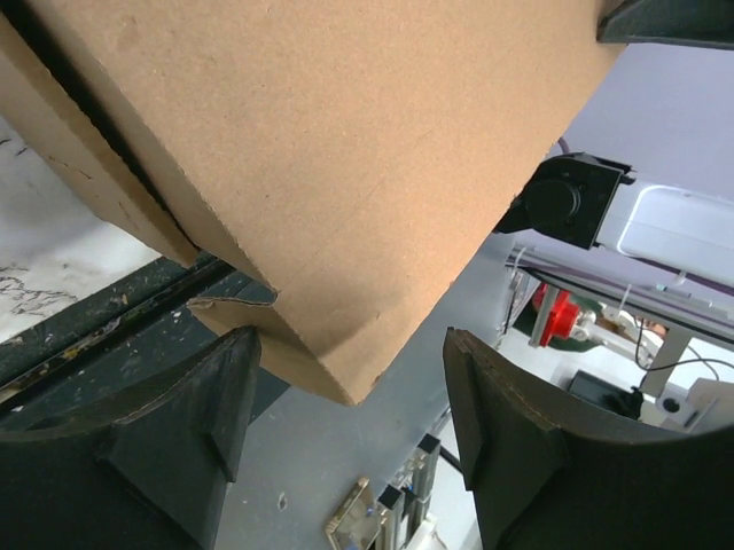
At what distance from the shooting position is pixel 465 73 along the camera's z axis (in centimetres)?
14.6

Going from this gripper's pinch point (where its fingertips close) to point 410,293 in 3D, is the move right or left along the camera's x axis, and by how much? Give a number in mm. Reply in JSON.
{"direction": "right", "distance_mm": 20}

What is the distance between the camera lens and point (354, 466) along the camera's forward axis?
1.754 feet

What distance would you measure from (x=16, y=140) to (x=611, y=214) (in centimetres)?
34.6

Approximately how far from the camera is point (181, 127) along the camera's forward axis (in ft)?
0.279

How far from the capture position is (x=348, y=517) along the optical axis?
1.807 ft

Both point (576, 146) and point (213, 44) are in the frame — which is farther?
point (576, 146)

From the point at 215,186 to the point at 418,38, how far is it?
2.94 inches

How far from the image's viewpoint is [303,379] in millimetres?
159

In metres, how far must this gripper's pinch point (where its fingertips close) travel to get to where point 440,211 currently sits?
0.053

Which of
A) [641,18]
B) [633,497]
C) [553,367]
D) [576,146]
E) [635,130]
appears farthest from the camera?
[553,367]

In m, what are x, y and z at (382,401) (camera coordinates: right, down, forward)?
(0.013, 0.141, 0.524)

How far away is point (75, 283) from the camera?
0.591ft

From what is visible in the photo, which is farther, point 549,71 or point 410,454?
point 410,454

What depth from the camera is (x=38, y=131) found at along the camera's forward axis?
0.388 feet

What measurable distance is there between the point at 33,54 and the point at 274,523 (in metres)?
0.424

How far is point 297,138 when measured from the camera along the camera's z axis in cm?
10.5

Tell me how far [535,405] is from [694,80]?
2.027ft

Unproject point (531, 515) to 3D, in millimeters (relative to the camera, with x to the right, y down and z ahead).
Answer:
(26, 38, 72)

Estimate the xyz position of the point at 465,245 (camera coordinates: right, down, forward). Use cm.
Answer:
(3.6, -1.3, 17.1)

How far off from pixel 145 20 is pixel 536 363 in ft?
9.823

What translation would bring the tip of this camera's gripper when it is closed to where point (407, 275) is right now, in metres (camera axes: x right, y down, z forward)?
(0.019, -0.021, 0.001)

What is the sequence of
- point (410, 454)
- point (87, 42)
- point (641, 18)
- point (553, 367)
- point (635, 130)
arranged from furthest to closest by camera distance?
point (553, 367)
point (410, 454)
point (635, 130)
point (641, 18)
point (87, 42)

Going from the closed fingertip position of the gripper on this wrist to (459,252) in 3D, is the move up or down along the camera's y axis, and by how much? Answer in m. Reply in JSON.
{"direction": "up", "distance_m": 0.029}

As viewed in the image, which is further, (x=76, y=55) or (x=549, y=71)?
(x=549, y=71)

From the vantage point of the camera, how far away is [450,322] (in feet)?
2.055

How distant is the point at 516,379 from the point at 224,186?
7.5 cm
